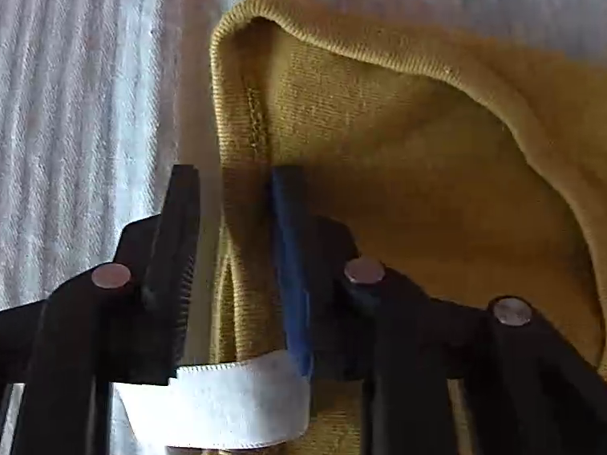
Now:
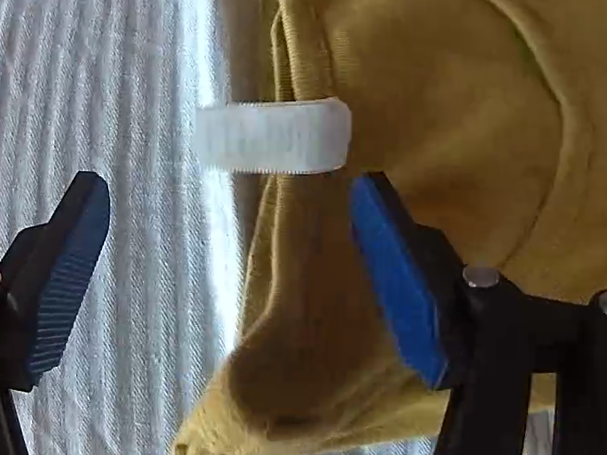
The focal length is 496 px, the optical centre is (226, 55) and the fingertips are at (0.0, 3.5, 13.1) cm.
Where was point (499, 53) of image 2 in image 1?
[541, 243]
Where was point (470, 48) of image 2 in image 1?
[500, 241]
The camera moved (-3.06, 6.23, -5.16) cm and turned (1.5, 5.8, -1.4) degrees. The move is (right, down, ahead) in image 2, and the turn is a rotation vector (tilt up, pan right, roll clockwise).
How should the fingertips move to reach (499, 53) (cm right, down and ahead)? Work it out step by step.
In image 1: (541, 243)
Lens distortion: too large to triangulate
Estimated depth ~ 16.2 cm
Right of the camera ~ 10.0 cm
Down from the camera ~ -0.1 cm
Offset = (right, down, depth) - fingertips = (10.0, -0.1, 16.2) - (0.0, 3.5, 13.1) = (10.0, -3.6, 3.1) cm
Would closing now pinch that exact spot? no
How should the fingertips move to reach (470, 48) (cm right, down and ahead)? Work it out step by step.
In image 1: (500, 241)
Lens distortion: too large to triangulate
Estimated depth ~ 16.1 cm
Right of the camera ~ 8.7 cm
Down from the camera ~ -0.3 cm
Offset = (right, down, depth) - fingertips = (8.7, -0.3, 16.1) - (0.0, 3.5, 13.1) = (8.7, -3.8, 3.0) cm
Would closing now pinch that exact spot? no
